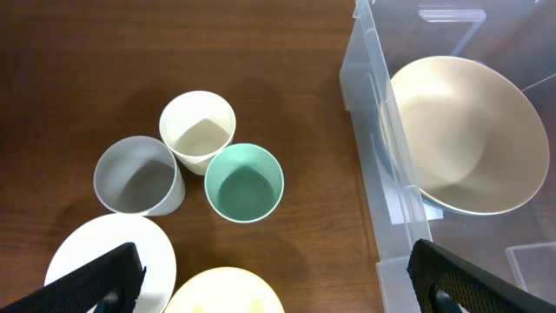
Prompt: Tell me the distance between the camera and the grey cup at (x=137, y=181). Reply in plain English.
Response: I'd estimate 12.9 in.

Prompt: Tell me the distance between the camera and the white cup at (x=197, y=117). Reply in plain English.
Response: I'd estimate 13.1 in.

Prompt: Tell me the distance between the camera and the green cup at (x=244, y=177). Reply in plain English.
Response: I'd estimate 13.7 in.

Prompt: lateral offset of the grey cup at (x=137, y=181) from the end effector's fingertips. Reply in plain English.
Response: For the grey cup at (x=137, y=181): 6.4 in to the left.

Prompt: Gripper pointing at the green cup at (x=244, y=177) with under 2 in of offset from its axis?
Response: Nope

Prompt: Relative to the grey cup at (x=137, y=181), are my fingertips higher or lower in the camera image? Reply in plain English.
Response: The fingertips are lower in the camera image.

